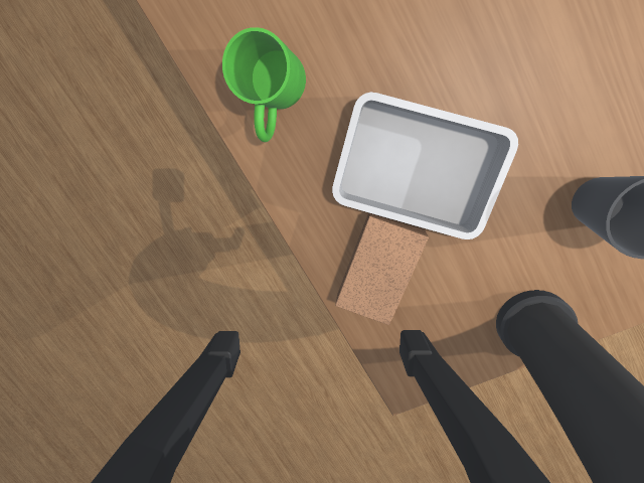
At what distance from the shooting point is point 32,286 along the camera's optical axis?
136.1 cm

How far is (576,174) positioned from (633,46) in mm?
133

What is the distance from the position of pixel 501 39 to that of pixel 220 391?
55.34 inches

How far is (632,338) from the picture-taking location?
44.53 inches

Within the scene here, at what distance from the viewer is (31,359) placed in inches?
57.72

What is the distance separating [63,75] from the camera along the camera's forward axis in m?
1.119

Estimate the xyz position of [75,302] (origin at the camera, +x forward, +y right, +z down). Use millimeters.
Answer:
(1358, -920, 228)

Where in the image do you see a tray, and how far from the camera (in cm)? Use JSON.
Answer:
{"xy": [423, 165], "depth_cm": 42.7}

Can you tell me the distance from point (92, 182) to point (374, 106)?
1.148m

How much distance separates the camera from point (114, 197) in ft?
3.988

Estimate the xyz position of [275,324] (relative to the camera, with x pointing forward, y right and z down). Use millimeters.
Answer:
(1277, -165, 292)

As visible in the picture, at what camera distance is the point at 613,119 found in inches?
15.41

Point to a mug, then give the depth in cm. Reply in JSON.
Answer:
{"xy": [263, 74], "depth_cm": 41.9}

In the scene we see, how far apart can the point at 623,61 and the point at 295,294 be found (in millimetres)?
1016

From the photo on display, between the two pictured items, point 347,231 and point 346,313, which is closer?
point 347,231

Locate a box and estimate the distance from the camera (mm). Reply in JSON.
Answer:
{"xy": [380, 268], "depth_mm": 432}

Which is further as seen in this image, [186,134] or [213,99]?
[186,134]

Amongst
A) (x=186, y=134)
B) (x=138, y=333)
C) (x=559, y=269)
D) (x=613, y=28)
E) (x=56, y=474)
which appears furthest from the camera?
(x=56, y=474)

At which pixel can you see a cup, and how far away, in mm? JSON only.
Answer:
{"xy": [624, 217], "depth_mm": 404}

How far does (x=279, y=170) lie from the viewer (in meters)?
0.453

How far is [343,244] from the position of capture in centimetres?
47.0
